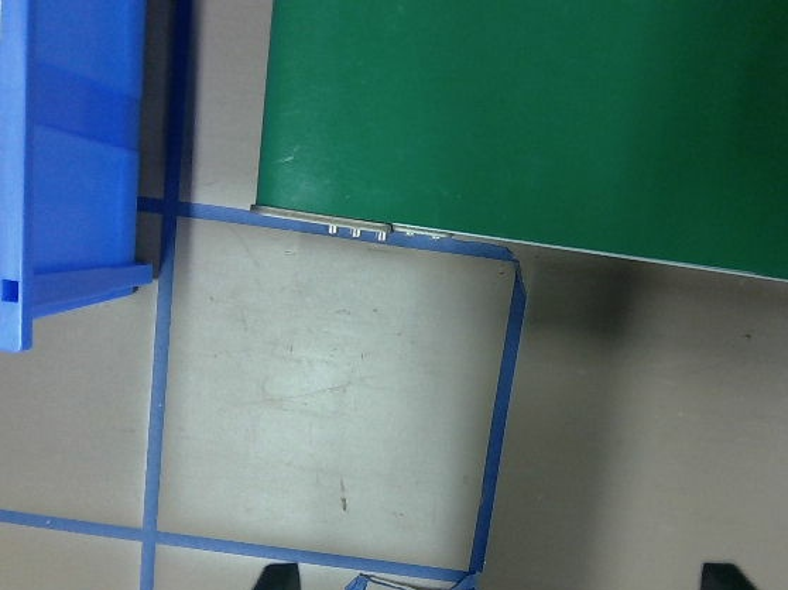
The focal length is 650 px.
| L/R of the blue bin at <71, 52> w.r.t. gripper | left |
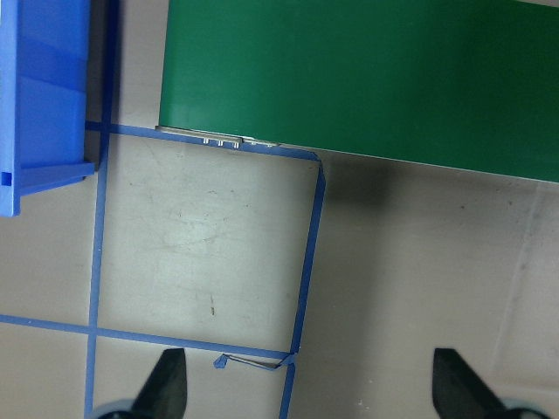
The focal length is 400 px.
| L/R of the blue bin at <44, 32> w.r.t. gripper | left |
